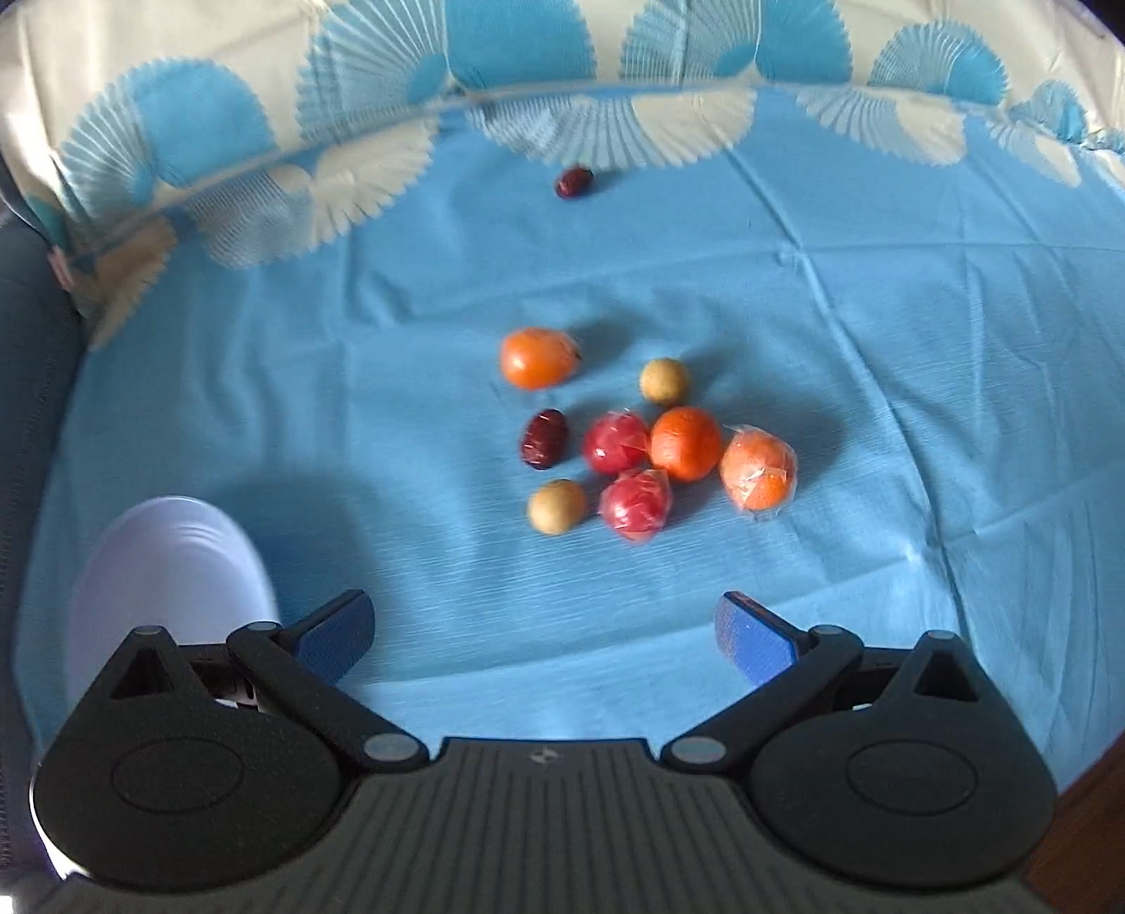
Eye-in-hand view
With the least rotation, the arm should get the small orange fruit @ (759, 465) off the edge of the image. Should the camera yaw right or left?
left

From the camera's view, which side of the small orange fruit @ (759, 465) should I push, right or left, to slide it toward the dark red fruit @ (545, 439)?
right

